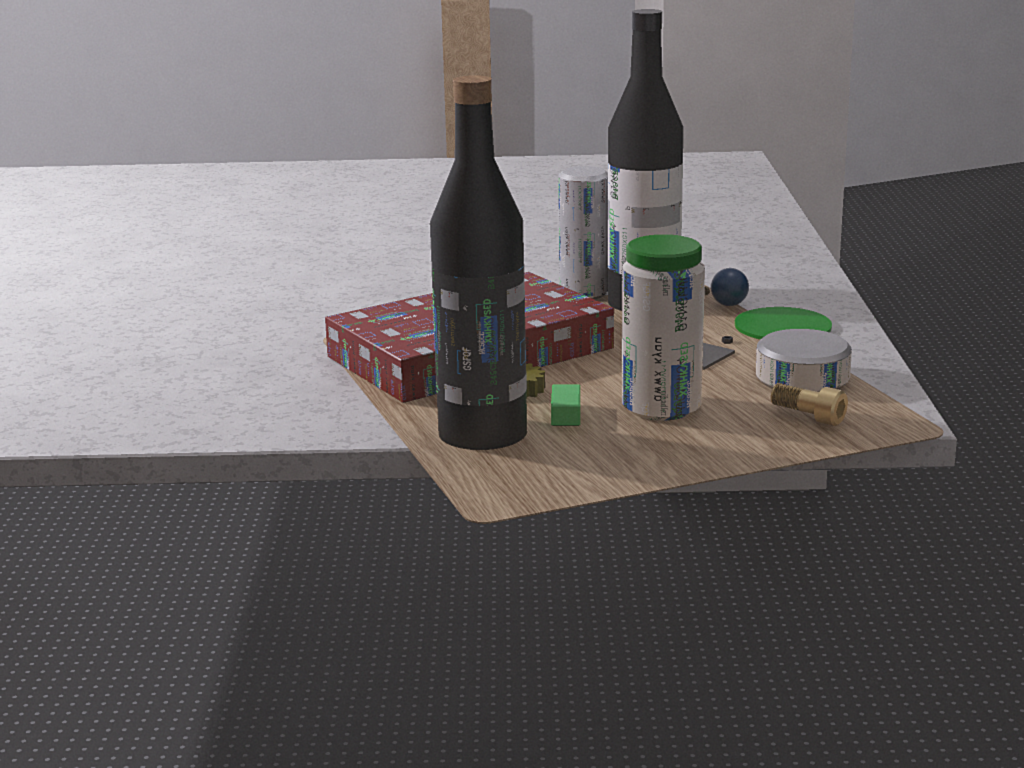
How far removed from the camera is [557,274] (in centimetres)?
175.0

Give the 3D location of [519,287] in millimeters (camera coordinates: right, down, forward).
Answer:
(6, -78, 1272)

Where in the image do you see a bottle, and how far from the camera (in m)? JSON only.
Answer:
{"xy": [643, 153], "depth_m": 1.554}

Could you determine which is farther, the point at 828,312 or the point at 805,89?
the point at 805,89

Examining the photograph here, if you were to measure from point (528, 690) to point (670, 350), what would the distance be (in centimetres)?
102.7

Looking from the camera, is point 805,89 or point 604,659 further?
point 805,89

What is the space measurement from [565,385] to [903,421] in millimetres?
292

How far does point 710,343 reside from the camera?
60.21 inches

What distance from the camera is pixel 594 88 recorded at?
14.256 ft

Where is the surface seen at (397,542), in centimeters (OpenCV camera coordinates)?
(-19.5, 27.0, 266.6)

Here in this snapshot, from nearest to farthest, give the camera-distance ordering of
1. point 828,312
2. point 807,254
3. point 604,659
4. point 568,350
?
point 568,350 → point 828,312 → point 807,254 → point 604,659

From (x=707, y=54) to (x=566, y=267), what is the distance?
3.294 ft

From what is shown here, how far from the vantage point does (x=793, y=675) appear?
2255mm

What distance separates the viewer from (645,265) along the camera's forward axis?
1.304 meters

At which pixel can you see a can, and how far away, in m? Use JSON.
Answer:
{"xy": [803, 359], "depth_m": 1.389}

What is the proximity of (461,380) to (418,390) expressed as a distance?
13.1cm

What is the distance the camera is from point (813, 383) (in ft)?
4.571

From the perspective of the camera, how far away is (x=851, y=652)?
2.309 m

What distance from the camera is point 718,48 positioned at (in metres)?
2.527
